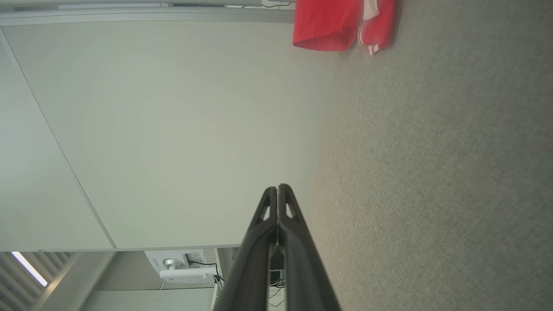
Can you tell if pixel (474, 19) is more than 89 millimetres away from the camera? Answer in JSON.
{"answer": true}
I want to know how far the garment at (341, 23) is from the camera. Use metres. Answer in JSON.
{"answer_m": 0.224}
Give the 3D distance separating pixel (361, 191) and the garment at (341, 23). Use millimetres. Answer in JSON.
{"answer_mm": 189}
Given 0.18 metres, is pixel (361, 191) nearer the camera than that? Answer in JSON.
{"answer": false}
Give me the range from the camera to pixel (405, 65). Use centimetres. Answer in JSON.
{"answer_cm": 17.8}
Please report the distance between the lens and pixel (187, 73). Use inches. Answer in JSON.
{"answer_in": 26.5}
